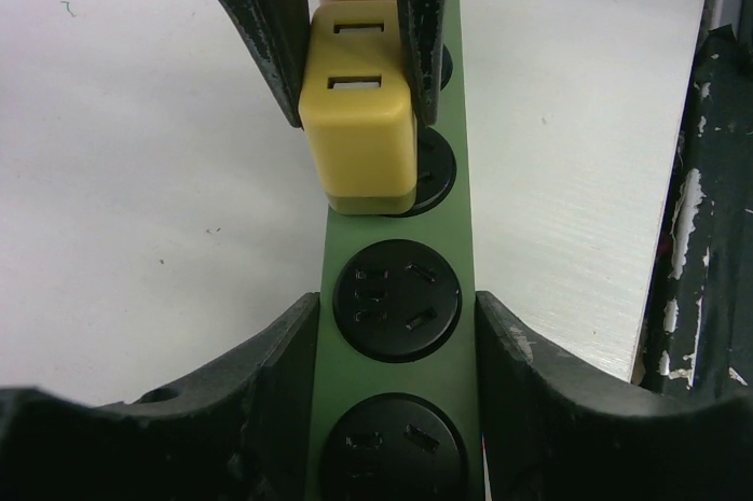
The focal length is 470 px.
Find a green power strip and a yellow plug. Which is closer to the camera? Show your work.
Green power strip: pixel (355, 377), depth ~ 12.4 cm
Yellow plug: pixel (355, 99), depth ~ 10.3 cm
Comparison: 10.3 < 12.4
Closer: yellow plug
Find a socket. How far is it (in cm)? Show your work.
Position in the image: (396, 306)
Edges: (333, 301), (461, 301)
Size in the image = 461 - 333 = 128 px
Actual size ~ 3.6 cm
Depth = focal length * actual size / size in the image = 470 * 3.6 / 128 = 13.2 cm
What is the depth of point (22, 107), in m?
0.220
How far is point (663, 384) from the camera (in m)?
0.147
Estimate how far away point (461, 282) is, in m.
0.135
